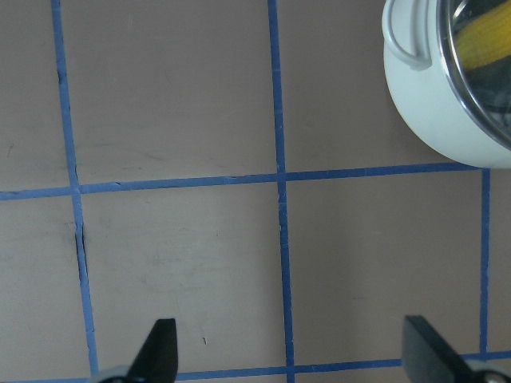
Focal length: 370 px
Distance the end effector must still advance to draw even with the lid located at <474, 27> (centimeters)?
Estimated 19.5 centimeters.
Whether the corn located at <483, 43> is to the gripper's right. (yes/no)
yes
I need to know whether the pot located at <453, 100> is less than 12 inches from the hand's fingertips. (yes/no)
yes
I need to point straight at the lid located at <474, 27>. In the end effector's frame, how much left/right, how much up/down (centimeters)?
It's 18.6 centimeters to the right and 18.9 centimeters up.
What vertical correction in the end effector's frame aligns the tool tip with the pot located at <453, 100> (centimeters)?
The up/down offset of the pot located at <453, 100> from the tool axis, in the gripper's frame, is 11.7 centimeters up.
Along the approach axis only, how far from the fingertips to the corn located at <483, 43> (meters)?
It's 0.188 meters.
